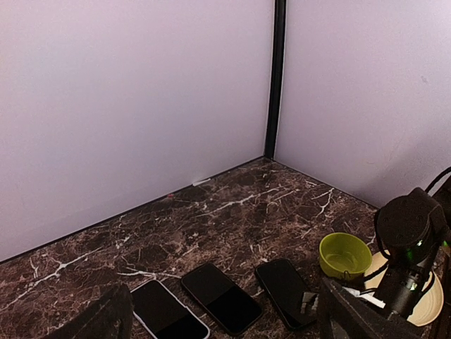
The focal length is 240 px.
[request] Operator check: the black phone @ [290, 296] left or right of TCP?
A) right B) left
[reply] A
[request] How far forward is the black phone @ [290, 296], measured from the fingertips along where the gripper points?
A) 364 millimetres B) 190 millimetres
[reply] B
